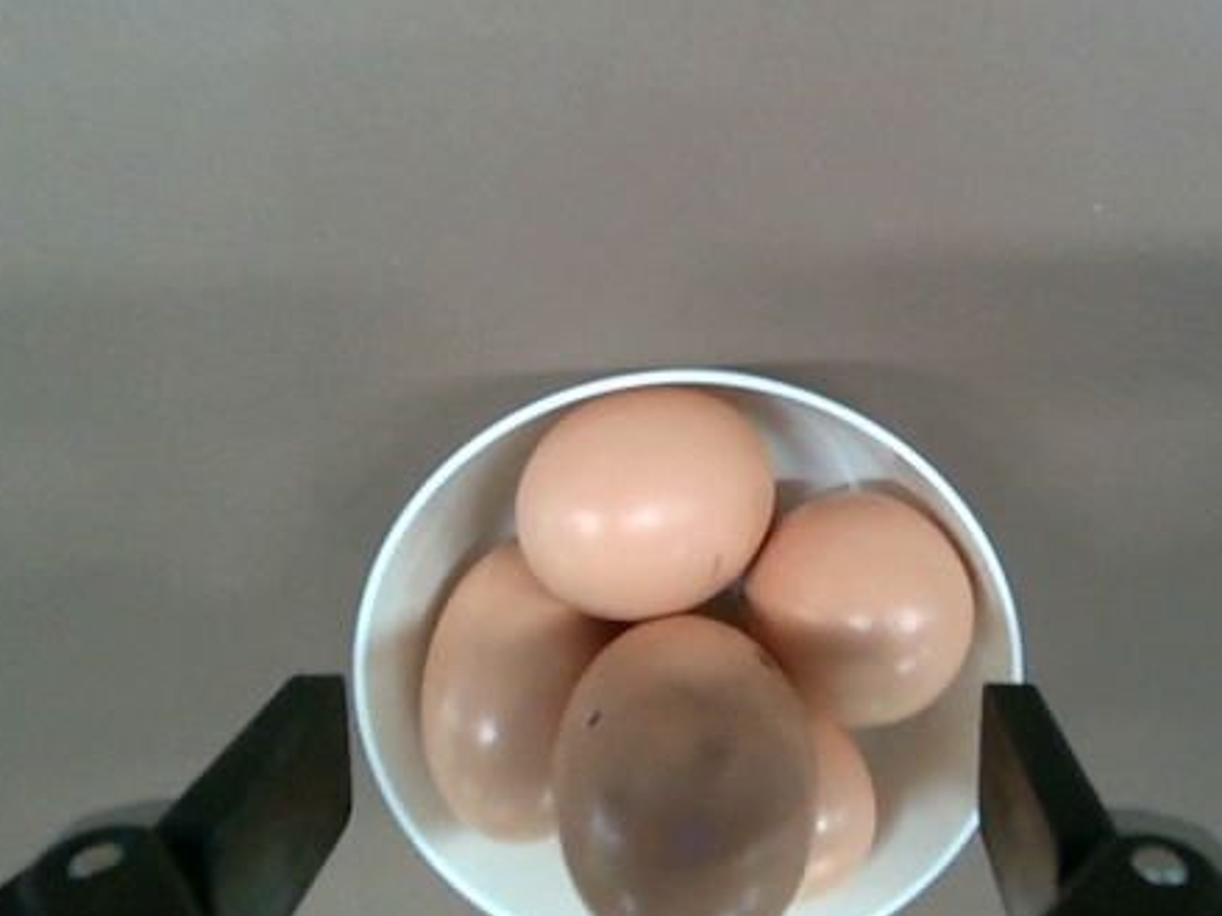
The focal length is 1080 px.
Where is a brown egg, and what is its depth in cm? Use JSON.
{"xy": [686, 741], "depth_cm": 16.1}
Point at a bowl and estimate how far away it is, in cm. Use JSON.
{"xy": [828, 446], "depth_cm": 20.7}
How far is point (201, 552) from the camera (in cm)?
23.4
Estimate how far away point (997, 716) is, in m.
0.139
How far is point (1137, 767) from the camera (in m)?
0.248
